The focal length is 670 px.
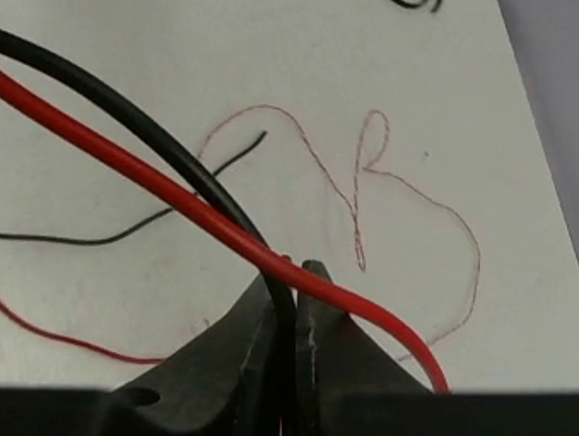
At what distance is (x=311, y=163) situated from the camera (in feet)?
1.754

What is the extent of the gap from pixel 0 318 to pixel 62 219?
0.228 feet

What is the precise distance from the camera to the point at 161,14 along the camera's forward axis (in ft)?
1.620

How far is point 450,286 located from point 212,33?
0.291 m

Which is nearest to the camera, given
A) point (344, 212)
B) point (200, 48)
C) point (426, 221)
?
point (200, 48)

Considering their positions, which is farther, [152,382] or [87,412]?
[152,382]

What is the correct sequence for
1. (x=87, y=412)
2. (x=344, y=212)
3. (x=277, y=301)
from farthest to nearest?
(x=344, y=212) > (x=277, y=301) > (x=87, y=412)

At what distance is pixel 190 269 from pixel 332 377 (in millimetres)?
387

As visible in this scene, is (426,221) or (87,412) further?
(426,221)

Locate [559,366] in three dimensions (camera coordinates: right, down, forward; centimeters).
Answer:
(25.8, 14.2, 62.9)

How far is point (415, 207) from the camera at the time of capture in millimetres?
580

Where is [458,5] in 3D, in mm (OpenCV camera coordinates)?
(173, -216, 668)

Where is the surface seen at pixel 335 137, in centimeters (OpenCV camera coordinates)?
(3.9, -6.6, 55.2)

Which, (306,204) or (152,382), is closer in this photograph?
(152,382)

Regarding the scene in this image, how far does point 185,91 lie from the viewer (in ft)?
1.612

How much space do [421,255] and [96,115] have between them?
0.288m

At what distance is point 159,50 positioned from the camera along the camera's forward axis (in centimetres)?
48.7

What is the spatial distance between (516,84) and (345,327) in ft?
2.121

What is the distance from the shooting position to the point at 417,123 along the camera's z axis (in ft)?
1.977

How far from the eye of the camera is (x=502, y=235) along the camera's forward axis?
62.8cm

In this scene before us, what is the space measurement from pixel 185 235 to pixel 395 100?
241 millimetres

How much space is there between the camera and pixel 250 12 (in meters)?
0.534

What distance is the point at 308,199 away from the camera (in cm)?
52.6
